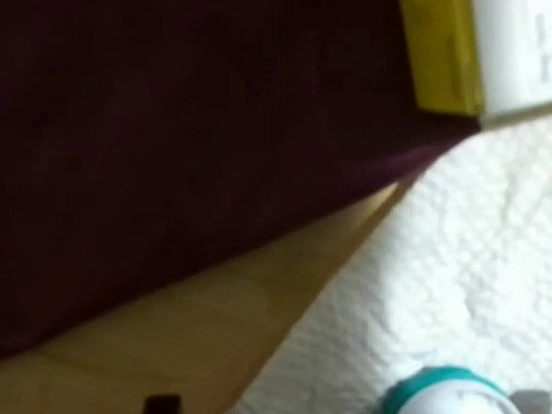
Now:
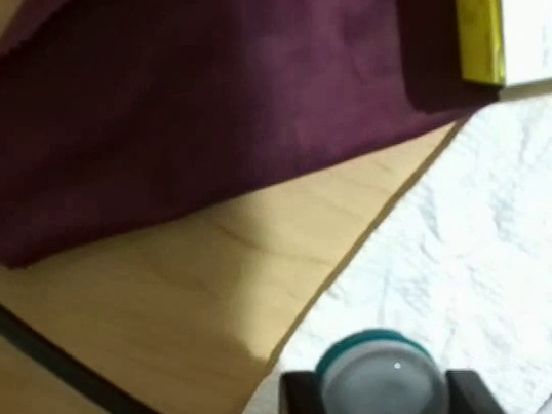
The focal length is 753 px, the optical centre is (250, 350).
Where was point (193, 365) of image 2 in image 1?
out of view
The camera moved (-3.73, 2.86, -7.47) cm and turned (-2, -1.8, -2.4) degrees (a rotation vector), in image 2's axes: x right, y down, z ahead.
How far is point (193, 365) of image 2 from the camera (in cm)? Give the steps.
In image 1: out of view, so can't triangulate
Depth by eye: about 25.8 cm
